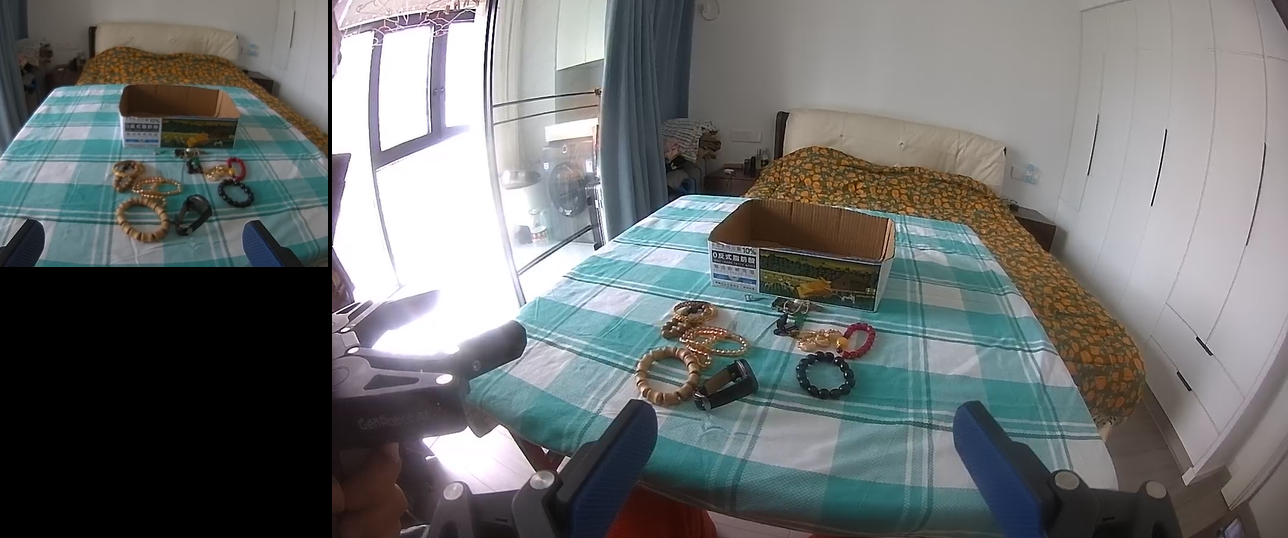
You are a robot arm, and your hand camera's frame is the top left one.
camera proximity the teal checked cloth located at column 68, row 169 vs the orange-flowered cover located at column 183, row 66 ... The teal checked cloth
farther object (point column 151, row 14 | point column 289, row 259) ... Point column 151, row 14
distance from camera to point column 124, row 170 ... 0.47 m
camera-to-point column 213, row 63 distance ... 2.53 m
